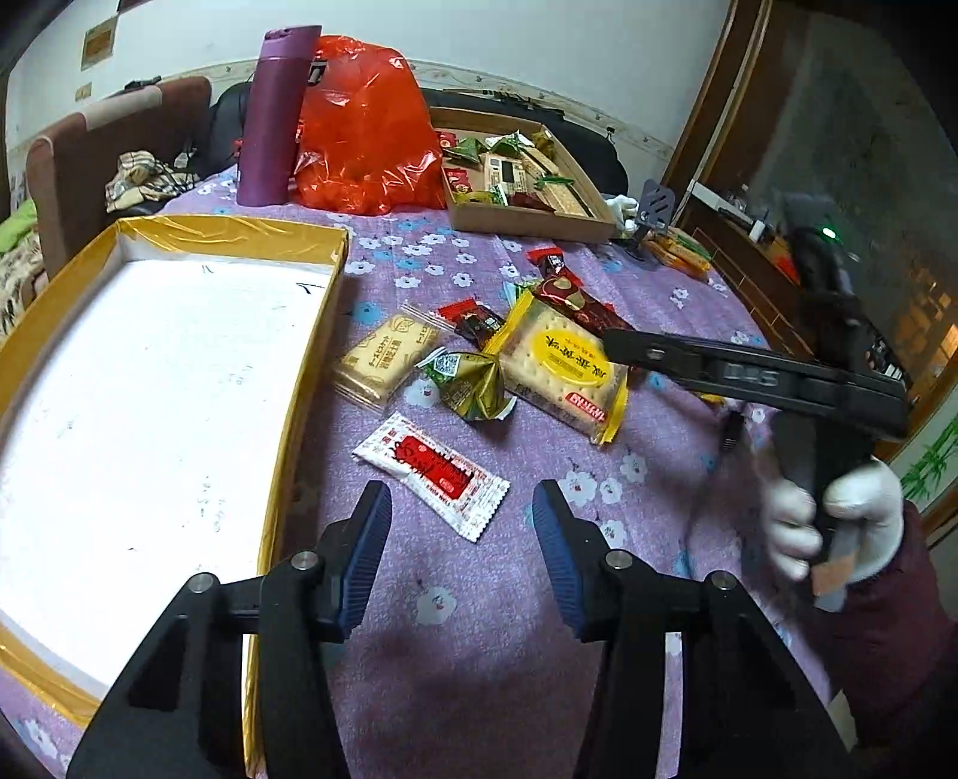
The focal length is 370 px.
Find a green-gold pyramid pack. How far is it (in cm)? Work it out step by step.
Location: (473, 384)
Edge pixels: (450, 351), (494, 419)
Apparent size = √((494 − 450)² + (419 − 351)²) = 81 px
True size ≈ 4.2 cm
Distance = focal length × true size / apparent size = 370 × 4.2 / 81 = 19.2 cm
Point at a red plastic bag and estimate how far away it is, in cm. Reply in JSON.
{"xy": [366, 138], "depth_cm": 32.3}
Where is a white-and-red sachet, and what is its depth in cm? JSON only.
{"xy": [433, 472], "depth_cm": 17.3}
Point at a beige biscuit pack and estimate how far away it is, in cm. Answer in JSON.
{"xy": [384, 358], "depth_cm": 21.7}
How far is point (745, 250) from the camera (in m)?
0.913
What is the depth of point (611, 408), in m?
0.230
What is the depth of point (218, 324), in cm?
20.7
